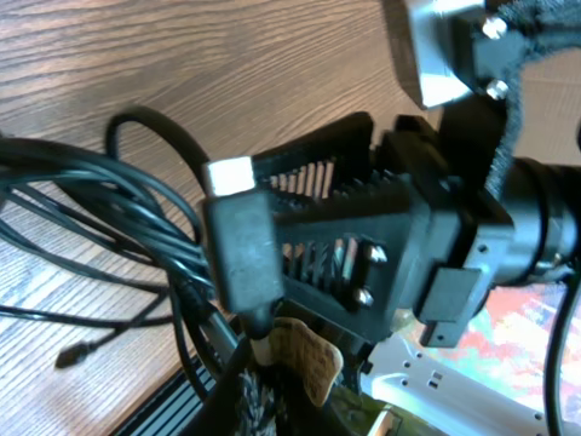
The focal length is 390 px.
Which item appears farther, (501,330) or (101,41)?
(501,330)

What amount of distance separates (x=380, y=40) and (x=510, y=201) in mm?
499

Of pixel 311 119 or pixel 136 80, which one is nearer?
pixel 136 80

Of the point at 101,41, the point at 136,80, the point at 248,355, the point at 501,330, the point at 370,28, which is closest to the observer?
the point at 248,355

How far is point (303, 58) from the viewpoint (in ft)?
1.492

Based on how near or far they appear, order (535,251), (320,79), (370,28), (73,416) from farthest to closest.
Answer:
(370,28), (320,79), (73,416), (535,251)

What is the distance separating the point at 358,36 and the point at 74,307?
472 millimetres

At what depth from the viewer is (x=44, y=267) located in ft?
0.934

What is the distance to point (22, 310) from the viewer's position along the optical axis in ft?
0.921

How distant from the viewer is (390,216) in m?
0.129

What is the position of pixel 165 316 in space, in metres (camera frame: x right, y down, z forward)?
(-0.129, 0.102, 0.399)

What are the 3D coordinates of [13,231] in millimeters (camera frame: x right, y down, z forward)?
(-190, 10, 260)

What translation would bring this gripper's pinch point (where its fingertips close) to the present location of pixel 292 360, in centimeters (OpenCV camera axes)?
(0.5, -0.6, -1.7)

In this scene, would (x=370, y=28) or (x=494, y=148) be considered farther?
(x=370, y=28)

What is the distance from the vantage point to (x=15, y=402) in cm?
29.7

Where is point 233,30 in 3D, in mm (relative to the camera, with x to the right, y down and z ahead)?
(-54, -173, 362)

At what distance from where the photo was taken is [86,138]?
0.928 feet

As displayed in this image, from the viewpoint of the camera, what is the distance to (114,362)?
1.198 ft

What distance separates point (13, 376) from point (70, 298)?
69 mm

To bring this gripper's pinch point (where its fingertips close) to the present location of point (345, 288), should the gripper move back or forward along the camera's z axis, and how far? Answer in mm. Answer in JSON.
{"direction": "forward", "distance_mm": 55}

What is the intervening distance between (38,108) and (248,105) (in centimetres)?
20.3

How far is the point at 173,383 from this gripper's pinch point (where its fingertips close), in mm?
386

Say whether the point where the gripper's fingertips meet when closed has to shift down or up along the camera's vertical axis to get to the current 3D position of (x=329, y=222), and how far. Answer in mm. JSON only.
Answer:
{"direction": "up", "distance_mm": 32}

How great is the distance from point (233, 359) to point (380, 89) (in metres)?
0.618

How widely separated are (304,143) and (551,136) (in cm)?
72.6

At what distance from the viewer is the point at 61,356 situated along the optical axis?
31.7 cm

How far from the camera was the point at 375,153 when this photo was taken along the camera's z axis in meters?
0.188
